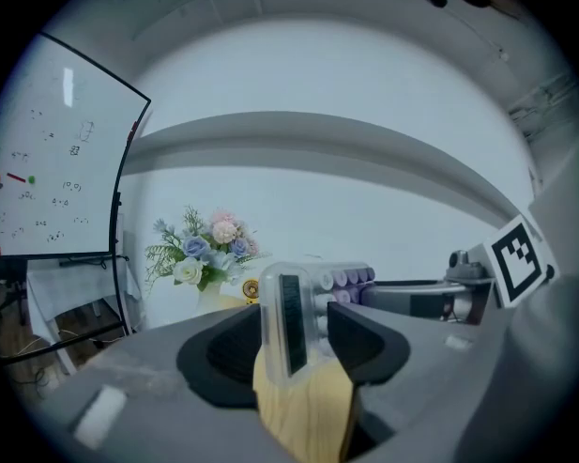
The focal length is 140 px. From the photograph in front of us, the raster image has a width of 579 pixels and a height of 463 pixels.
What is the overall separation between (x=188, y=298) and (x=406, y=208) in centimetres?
111.0

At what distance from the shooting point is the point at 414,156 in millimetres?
438

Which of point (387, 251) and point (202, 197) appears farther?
point (202, 197)

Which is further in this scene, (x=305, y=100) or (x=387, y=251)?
(x=387, y=251)

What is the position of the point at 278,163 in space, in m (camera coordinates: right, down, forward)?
(-0.047, -0.280, 0.549)

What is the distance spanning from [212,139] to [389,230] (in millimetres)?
911

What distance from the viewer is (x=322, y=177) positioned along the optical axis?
53.3cm

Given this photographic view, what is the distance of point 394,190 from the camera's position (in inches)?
19.75

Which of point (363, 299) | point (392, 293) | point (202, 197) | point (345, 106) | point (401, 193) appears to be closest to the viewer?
point (392, 293)

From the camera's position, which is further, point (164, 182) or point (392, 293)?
point (164, 182)

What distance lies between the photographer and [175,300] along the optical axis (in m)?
0.60

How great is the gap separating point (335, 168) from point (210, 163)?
56.4 centimetres

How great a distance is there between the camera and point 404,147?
16.31 inches

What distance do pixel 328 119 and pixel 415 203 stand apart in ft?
1.64

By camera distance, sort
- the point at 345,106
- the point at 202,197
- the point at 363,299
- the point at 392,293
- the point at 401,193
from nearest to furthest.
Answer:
the point at 392,293
the point at 363,299
the point at 345,106
the point at 401,193
the point at 202,197

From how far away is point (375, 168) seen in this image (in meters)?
0.51

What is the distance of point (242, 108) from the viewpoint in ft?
1.32

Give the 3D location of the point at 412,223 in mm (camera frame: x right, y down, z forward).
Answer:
(527, -31, 493)

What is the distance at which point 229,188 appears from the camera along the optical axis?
571 mm

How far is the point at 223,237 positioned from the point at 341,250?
431mm

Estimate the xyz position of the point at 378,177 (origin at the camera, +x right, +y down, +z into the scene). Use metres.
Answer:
(0.370, -0.226, 0.509)

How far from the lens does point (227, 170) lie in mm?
572

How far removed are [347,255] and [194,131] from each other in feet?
2.87
